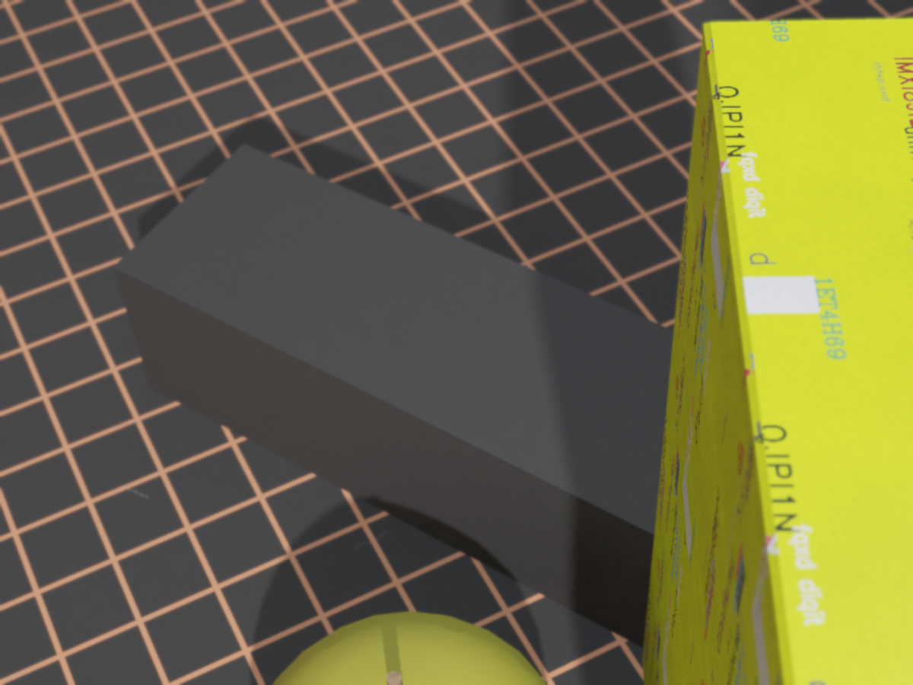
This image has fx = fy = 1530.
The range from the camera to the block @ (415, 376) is 32 cm.
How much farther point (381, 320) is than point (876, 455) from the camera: 18 cm.
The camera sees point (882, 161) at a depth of 18 cm.
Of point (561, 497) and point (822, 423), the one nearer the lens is point (822, 423).
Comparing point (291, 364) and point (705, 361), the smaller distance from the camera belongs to point (705, 361).
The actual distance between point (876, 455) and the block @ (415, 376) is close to 18 cm.
